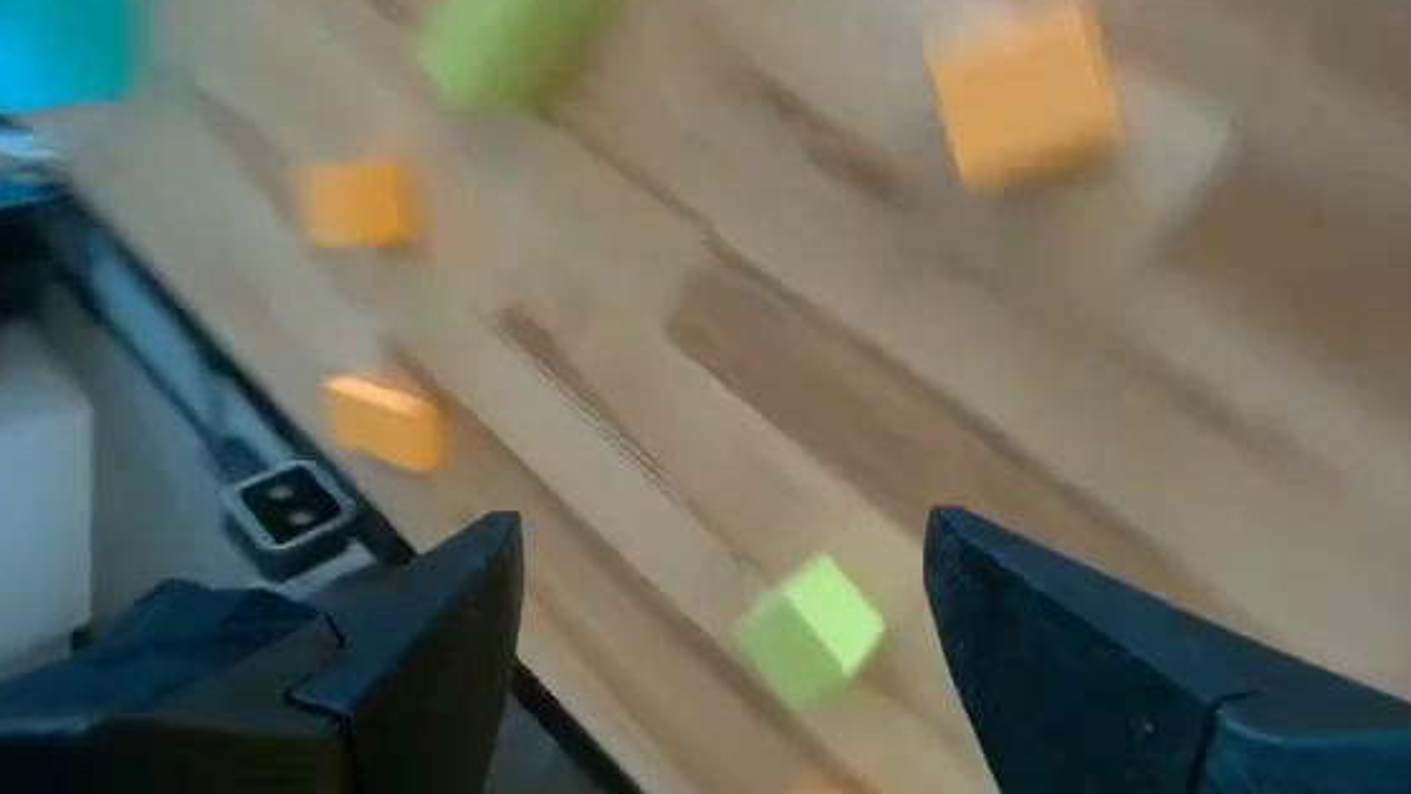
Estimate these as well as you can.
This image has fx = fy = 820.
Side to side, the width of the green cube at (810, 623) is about 4 centimetres.
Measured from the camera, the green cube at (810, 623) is 25 centimetres away.
